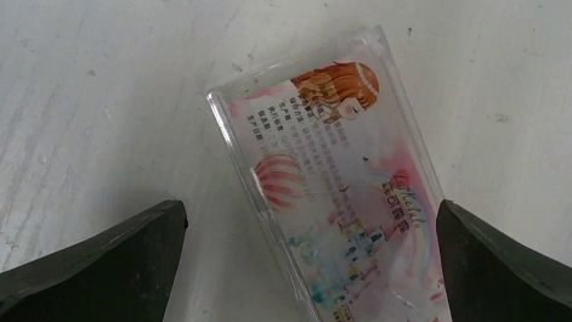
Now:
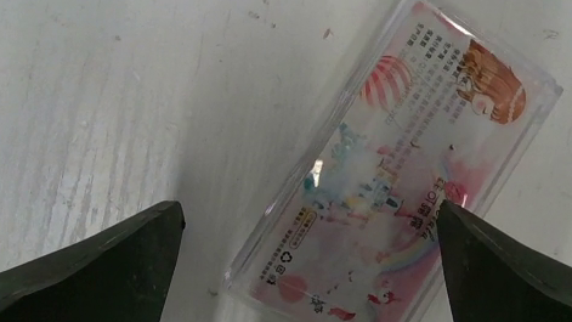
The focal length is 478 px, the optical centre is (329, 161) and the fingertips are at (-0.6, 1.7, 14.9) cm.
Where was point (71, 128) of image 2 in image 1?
[26, 161]
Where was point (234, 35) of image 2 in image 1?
[216, 85]
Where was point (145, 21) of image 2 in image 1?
[124, 59]
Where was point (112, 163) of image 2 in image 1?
[68, 203]
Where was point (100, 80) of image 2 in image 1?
[66, 115]
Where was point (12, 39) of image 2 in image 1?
out of view
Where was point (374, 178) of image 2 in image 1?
[348, 239]
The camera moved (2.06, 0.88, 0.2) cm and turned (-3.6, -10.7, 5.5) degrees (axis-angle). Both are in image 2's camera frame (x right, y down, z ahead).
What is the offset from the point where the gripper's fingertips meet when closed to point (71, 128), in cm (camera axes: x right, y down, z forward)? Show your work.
In image 1: (26, 161)
Lens distortion: small
Corrected for the turn = (26, 161) rotated by (3.6, 10.7, -5.5) degrees = (139, 155)
Disparity in x = 139 - 71 = 68 px
Pixels from centre = 139 - 329 = -190 px
Depth = (focal length × move right - pixels from centre × move ahead) / disparity = (478 × 2.06 - (-190) × 0.2) / 68 = (984.68 - (-38)) / 68 = 1022.68 / 68 = 15.0 cm
Right of the camera = (x - centre x) × depth / focal length = (71 - 329) × 15.0 / 478 = -8.1 cm
Down from the camera = (y - centre y) × depth / focal length = (128 - 161) × 15.0 / 478 = -1.0 cm
Offset = (right, down, depth) - fingertips = (-8.1, -1.0, 15.0) - (-0.6, 1.7, 14.9) = (-7.5, -2.7, 0.1) cm
If I closed now, would that point be between the fingertips? no
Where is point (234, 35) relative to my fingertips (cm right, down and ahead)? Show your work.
In image 1: (216, 85)
Lens distortion: small
Corrected for the turn = (216, 85) rotated by (3.6, 10.7, -5.5) degrees = (298, 63)
Disparity in x = 298 - 234 = 64 px
Pixels from centre = 298 - 329 = -31 px
Depth = (focal length × move right - pixels from centre × move ahead) / disparity = (478 × 2.06 - (-31) × 0.2) / 64 = (984.68 - (-6.2)) / 64 = 990.88 / 64 = 15.5 cm
Right of the camera = (x - centre x) × depth / focal length = (234 - 329) × 15.5 / 478 = -3.1 cm
Down from the camera = (y - centre y) × depth / focal length = (35 - 161) × 15.5 / 478 = -4.1 cm
Offset = (right, down, depth) - fingertips = (-3.1, -4.1, 15.5) - (-0.6, 1.7, 14.9) = (-2.5, -5.8, 0.6) cm
If I closed now, would that point be between the fingertips? no
